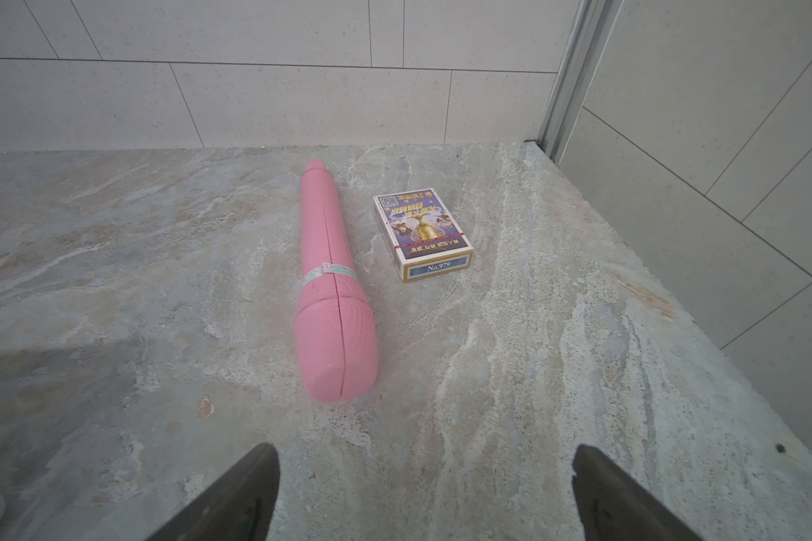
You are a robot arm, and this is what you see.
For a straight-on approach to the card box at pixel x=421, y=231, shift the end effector 0.005 meters left and 0.010 meters up.
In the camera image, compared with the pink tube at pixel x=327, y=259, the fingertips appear lower.
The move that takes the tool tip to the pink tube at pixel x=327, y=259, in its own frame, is 0.064 meters left, 0.013 meters up and 0.116 meters forward.
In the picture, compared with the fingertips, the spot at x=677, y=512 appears lower.
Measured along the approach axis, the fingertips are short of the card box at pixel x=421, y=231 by 0.180 meters.
